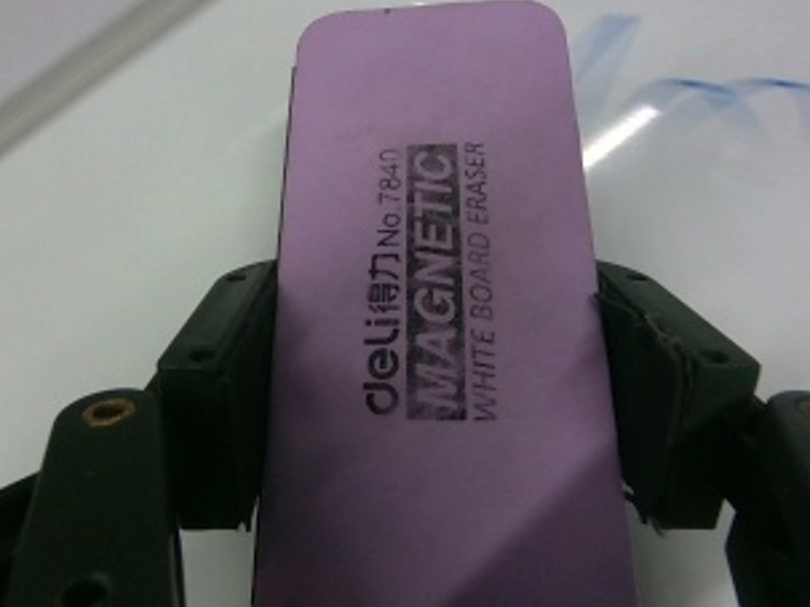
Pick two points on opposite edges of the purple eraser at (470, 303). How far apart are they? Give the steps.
Physical size: about 4.5 cm
Endpoints: (279, 303), (594, 303)
Size in pixels = 594 - 279 = 315 px
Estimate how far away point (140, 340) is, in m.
0.134
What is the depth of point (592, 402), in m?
0.076
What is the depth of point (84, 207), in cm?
15.1
